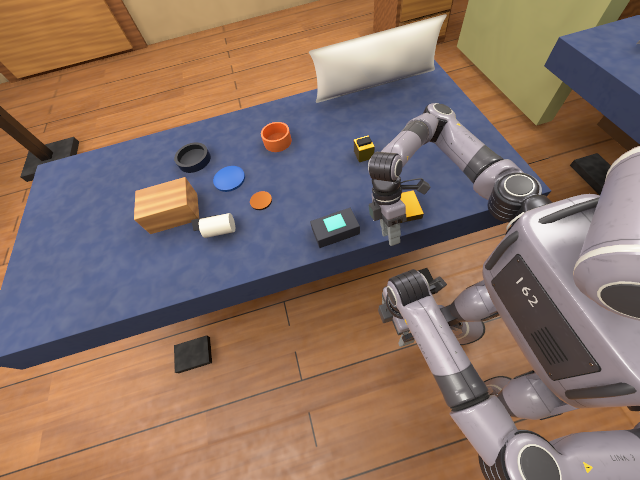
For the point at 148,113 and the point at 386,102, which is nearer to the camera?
the point at 386,102

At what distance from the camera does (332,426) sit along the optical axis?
1.387 meters

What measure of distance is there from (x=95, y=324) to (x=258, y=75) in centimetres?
263.8

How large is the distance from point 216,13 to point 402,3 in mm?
2085

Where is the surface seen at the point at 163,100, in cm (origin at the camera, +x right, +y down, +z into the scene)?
(-144.6, -128.9, 283.1)

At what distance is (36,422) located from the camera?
1.535m

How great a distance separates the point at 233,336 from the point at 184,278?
76.8 centimetres

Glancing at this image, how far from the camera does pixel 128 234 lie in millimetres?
1103

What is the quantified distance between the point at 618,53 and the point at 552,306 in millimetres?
1511

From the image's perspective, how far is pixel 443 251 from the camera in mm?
1760

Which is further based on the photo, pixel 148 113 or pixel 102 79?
pixel 102 79

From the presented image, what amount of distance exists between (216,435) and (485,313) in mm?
1288

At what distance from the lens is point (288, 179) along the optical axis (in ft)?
3.779

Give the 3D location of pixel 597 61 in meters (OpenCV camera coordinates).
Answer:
(1.201, -0.772, 1.326)

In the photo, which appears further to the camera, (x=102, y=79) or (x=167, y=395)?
(x=102, y=79)

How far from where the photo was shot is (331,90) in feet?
4.182

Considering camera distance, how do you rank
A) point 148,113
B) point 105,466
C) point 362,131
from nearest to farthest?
point 362,131, point 105,466, point 148,113

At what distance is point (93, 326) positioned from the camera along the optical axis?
93.7 cm

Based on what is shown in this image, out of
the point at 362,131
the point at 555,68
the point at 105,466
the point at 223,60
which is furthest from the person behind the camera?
the point at 223,60

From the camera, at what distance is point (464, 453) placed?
1.286 meters

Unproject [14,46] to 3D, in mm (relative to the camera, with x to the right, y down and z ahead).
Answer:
(-3013, -1909, 3023)

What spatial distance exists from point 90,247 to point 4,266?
5.332 feet

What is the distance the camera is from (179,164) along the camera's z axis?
1.210m
